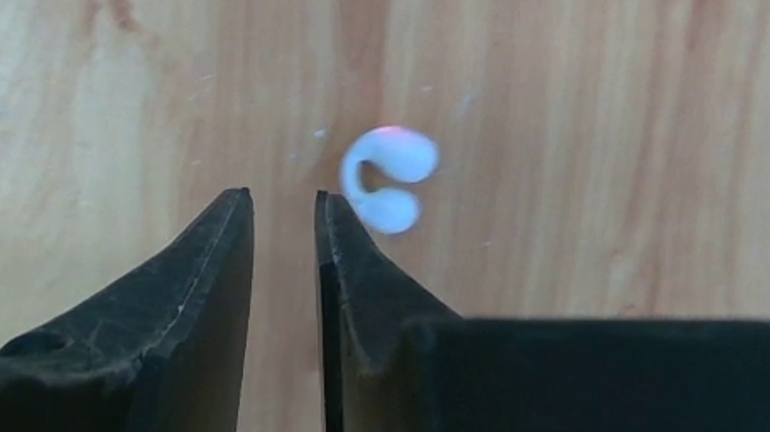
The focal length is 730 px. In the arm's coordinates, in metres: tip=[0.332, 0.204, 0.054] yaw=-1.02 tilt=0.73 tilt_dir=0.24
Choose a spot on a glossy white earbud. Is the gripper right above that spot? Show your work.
Glossy white earbud: at (397, 149)
Going straight down, the gripper lands at: (247, 169)
Error right in the image ~ 0.041 m
Error up in the image ~ 0.003 m
Image right, in the arm's axes = (cos(yaw), sin(yaw)) = (cos(-1.02), sin(-1.02)) = (0.523, -0.852)
Image up, in the arm's axes = (-sin(yaw), cos(yaw)) = (0.852, 0.523)
Move = error right * image right + error up * image up = 0.041 * (0.523, -0.852) + 0.003 * (0.852, 0.523) = (0.024, -0.033) m
New position = tip + move = (0.332, 0.204) + (0.024, -0.033) = (0.356, 0.171) m
Length of the move = sqrt(0.024**2 + (-0.033)**2) = 0.041 m
Lined up (within 0.02 m)? 0.041 >= 0.02, so no
